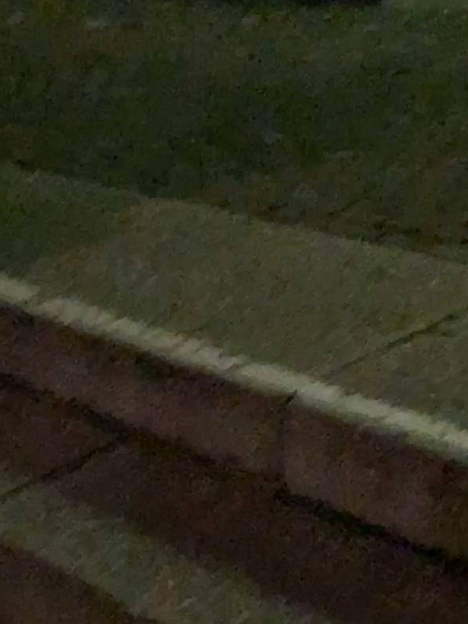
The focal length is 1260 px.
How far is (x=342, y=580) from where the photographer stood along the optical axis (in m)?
1.51

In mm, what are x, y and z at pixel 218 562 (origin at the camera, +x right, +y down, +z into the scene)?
(-20, 313, 1563)

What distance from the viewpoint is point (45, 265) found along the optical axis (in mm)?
2187

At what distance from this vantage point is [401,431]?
5.26ft

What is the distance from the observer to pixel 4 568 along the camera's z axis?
1647mm

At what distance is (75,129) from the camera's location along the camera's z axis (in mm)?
3151

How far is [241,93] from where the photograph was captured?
3.54 metres

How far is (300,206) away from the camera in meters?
2.55

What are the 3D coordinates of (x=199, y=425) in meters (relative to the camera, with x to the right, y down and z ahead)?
(-0.05, 0.16, 1.76)

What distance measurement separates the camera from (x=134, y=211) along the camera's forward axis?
2.36m

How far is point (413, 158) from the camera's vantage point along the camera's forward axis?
9.59 ft
